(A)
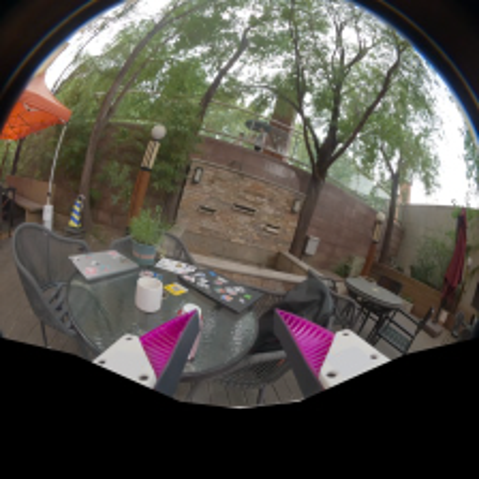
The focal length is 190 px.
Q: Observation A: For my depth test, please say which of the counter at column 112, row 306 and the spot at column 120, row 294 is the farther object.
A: It's the spot at column 120, row 294.
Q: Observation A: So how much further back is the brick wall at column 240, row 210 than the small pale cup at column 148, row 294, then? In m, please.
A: Depth difference is 3.29 m.
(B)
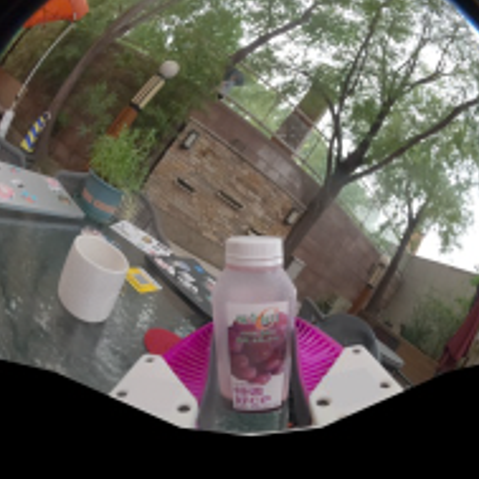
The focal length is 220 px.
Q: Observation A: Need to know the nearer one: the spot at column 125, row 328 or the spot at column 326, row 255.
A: The spot at column 125, row 328 is nearer.
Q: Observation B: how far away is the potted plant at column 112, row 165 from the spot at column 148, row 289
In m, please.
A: Around 0.35 m, point to point.
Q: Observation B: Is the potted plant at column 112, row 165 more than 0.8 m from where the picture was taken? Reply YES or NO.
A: NO.
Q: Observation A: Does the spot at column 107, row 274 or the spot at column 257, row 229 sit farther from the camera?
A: The spot at column 257, row 229 is deeper.
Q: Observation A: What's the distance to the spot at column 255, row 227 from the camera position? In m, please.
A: It's 3.93 m away.
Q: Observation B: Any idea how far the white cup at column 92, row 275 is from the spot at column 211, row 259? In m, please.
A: It's about 3.50 m.
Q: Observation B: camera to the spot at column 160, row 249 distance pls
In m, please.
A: Looks like 0.69 m.
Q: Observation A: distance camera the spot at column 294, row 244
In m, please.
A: That's 4.16 m.
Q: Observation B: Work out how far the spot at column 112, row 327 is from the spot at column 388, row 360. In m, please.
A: Just about 1.73 m.
